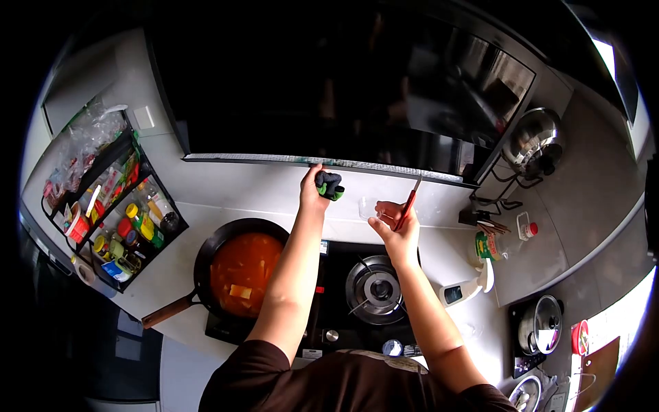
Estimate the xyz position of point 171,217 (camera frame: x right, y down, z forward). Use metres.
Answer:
(-0.719, 0.042, 0.687)

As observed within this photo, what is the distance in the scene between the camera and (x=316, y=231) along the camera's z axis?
0.441m

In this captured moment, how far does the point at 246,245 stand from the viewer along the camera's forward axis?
61.7 cm

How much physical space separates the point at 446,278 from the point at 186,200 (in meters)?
1.186

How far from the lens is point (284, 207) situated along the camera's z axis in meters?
0.862

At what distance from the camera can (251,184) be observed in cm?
79.7

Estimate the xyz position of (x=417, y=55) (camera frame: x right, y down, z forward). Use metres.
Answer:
(0.772, -1.527, 1.607)

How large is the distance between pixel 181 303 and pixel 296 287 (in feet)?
1.234

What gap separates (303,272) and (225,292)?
317 mm

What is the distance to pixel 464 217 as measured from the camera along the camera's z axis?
78.0 centimetres

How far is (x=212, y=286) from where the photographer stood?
1.680 ft

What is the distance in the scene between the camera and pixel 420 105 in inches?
55.31

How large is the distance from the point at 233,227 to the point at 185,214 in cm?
45.9

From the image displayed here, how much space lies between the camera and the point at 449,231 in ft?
2.665

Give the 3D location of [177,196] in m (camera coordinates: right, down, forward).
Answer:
(-0.780, -0.055, 0.790)

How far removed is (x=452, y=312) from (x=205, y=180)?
112.9 centimetres

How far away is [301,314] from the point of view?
334 mm

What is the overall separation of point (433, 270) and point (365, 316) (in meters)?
0.333
